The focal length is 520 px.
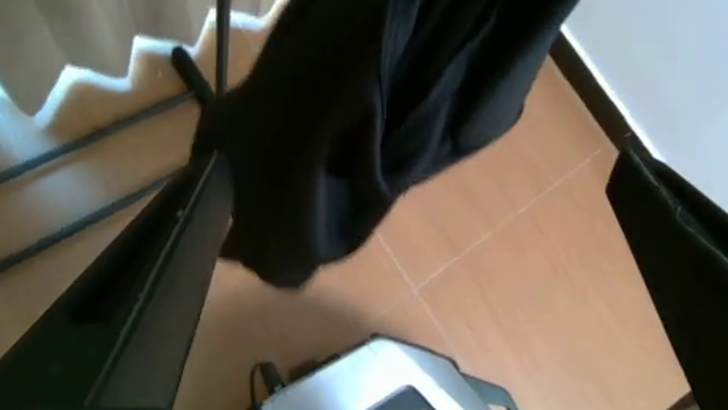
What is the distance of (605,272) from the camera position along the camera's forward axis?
137.1 cm

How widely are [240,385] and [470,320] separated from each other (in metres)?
0.54

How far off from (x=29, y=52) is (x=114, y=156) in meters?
0.26

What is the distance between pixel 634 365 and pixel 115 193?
4.346ft

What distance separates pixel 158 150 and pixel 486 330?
0.87 metres

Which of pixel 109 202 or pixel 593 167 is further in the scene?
pixel 593 167

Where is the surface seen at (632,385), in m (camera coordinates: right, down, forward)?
(0.689, 0.461, 1.289)

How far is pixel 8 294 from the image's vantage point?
1020 mm

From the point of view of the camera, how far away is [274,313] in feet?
3.69

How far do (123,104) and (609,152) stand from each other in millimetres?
1332

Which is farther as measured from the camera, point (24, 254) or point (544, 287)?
point (544, 287)

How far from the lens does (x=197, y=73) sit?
4.044 ft

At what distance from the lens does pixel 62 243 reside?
107.0 cm

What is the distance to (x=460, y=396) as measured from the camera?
0.91 m

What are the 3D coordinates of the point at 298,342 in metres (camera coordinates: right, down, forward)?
(-0.137, 0.294, 1.118)

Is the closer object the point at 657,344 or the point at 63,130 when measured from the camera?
the point at 63,130

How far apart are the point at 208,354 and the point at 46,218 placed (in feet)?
1.42

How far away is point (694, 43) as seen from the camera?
1212mm

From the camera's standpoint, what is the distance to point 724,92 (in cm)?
120.3

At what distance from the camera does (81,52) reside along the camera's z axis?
1.08 meters

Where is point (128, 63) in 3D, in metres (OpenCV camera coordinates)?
(-0.533, -0.323, 1.180)
